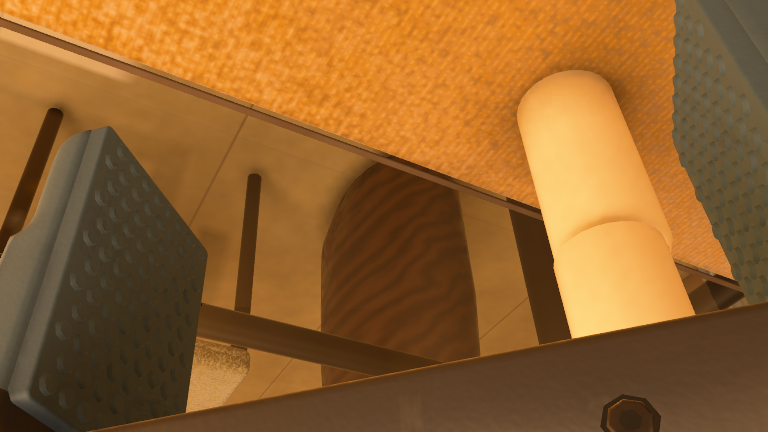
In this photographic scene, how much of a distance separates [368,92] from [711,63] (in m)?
0.310

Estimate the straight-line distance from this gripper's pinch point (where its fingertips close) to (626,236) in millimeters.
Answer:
211

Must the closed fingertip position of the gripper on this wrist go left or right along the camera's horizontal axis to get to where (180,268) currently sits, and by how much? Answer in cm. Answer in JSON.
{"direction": "left", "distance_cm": 4.2}

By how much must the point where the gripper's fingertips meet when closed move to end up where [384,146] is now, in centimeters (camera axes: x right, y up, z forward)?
(-0.3, 2.7, 30.4)

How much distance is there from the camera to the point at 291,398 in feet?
0.233

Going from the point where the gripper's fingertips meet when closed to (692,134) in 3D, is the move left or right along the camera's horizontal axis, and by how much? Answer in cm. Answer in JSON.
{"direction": "right", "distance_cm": 4.7}

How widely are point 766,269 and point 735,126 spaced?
0.020 meters

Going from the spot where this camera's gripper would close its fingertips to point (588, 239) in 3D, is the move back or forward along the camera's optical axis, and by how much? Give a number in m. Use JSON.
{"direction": "forward", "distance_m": 0.188}

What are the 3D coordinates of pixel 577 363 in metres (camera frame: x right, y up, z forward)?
(0.017, -0.013, 0.065)

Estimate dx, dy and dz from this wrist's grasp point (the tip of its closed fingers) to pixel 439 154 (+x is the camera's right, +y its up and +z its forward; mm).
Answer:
(31, 23, 311)

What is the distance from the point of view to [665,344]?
0.209ft

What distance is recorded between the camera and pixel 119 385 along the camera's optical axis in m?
0.110

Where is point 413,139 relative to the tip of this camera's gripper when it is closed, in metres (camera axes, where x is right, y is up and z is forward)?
(0.014, 0.031, 0.301)

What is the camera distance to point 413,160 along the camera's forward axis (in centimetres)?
44.4

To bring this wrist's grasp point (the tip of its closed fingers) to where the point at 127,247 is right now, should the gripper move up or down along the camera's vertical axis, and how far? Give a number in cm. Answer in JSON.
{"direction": "down", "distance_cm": 2.0}

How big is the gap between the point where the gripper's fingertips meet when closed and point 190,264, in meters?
0.050

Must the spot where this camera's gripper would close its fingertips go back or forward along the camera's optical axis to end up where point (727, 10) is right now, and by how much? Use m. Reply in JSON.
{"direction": "back", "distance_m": 0.031}

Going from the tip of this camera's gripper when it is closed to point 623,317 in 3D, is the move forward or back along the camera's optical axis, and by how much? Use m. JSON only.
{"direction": "forward", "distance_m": 0.159}

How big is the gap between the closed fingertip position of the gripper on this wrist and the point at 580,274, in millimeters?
205
